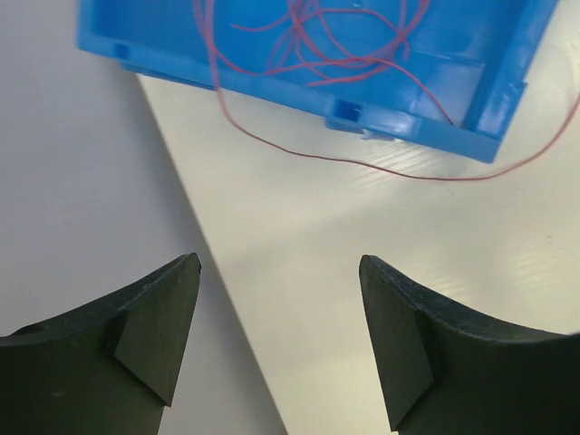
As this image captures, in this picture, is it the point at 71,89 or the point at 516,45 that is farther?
the point at 71,89

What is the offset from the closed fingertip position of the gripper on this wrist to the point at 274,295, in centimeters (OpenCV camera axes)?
(-1.0, 4.9, 16.4)

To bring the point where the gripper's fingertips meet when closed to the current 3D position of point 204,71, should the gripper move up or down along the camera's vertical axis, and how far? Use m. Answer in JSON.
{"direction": "up", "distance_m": 0.092}

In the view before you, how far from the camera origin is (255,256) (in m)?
0.315

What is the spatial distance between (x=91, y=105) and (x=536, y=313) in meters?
0.377

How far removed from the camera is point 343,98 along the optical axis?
0.496ft

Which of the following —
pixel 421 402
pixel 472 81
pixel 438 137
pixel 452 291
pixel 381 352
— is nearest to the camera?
pixel 421 402

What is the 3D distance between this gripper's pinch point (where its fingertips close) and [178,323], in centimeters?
4.7

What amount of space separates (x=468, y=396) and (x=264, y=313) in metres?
0.271

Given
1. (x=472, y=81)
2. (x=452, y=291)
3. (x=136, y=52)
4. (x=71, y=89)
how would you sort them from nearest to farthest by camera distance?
(x=136, y=52), (x=472, y=81), (x=452, y=291), (x=71, y=89)

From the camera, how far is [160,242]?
31.5 cm

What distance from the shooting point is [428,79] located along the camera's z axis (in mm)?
231

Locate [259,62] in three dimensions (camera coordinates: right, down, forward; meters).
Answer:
(-0.026, -0.124, 0.274)

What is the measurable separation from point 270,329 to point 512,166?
0.753 feet

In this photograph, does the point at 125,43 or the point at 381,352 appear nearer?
the point at 381,352

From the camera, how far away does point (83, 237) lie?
0.858ft

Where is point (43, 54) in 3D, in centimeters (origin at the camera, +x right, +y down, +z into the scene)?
(-19.9, -13.4, 28.1)

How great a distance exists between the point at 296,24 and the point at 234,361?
296 mm

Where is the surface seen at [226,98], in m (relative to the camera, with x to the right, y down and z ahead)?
(-0.056, -0.105, 0.299)

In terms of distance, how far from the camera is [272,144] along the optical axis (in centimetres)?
28.9

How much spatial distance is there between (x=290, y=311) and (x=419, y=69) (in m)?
0.212

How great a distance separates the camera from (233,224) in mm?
318

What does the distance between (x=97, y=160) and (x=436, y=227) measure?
10.61 inches

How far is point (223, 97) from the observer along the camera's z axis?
11.80 inches

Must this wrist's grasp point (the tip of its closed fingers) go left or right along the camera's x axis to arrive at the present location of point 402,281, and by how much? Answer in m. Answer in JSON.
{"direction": "right", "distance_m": 0.040}

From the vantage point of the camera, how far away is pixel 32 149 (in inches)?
10.09

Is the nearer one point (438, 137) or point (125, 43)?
point (438, 137)
